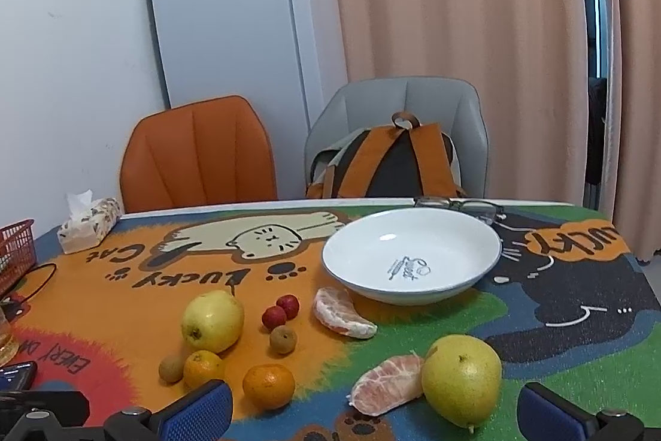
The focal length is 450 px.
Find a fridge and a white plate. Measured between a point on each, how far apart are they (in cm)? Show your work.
Fridge: at (246, 14), depth ≈ 115.1 cm
White plate: at (354, 265), depth ≈ 53.2 cm
Offset across the image ≈ 86.2 cm
Depth offset = 115.1 - 53.2 = 61.9 cm
Total distance = √(offset across the image² + depth offset²) = √(86.2² + 61.9²) = 106.1 cm
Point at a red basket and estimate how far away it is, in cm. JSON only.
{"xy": [6, 256], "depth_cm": 67.5}
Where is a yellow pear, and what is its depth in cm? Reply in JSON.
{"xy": [461, 380], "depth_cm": 30.7}
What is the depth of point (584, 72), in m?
1.474
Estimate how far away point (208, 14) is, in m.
1.158
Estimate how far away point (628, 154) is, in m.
1.556
